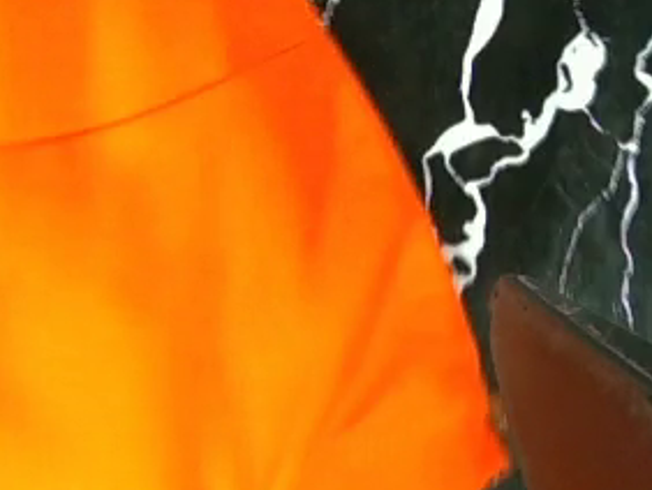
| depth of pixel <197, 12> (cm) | 23.9 |
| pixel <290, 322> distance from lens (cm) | 25.4 |
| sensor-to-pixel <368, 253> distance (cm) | 25.0 |
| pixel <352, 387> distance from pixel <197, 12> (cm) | 11.1 |
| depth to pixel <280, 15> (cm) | 24.0 |
